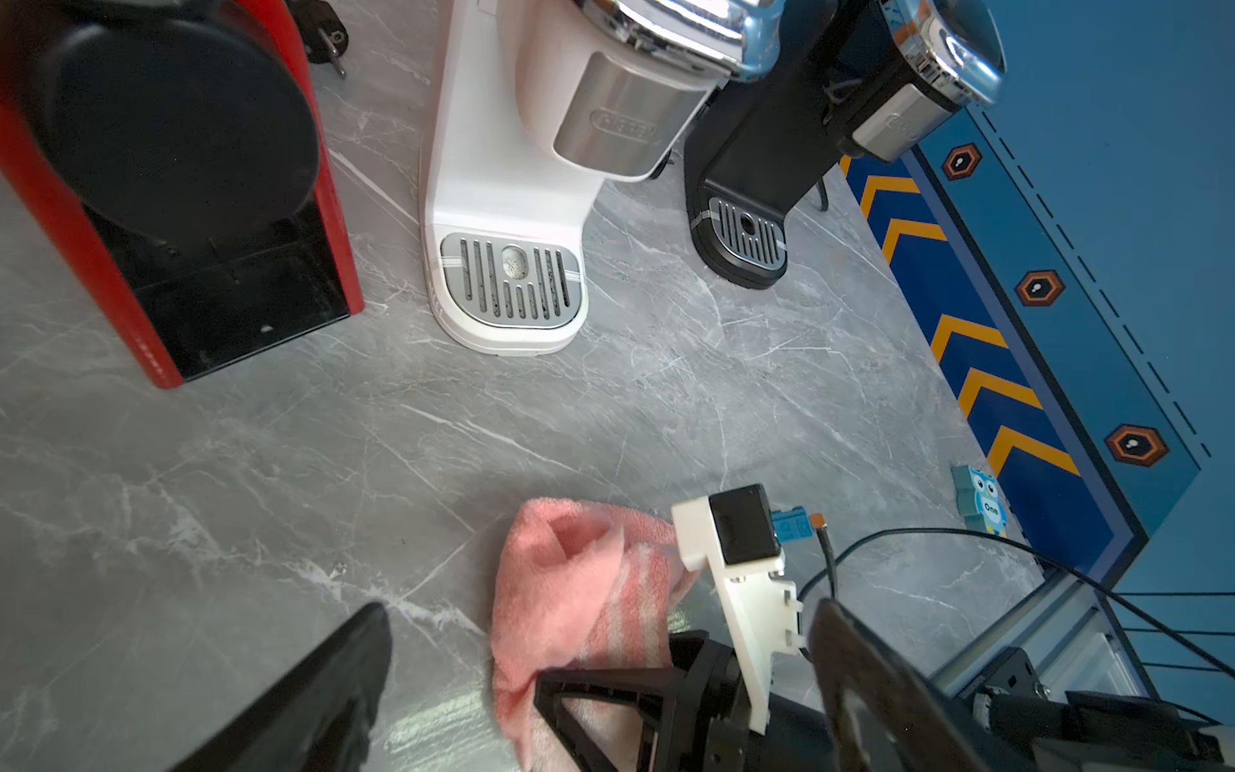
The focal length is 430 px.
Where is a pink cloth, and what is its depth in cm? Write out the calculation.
Location: (594, 577)
Endpoints: (493, 623), (670, 657)
Apparent size = sqrt((670 - 493)^2 + (657 - 623)^2) = 180 px
True size ≈ 9.5 cm
Distance = focal length * true size / apparent size = 430 * 9.5 / 180 = 22.7 cm
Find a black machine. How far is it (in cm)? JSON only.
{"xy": [881, 65], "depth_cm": 30.3}
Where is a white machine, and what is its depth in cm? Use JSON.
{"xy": [572, 89], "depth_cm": 16.3}
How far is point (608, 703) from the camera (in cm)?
20.3
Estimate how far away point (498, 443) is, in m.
0.289
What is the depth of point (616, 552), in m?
0.236
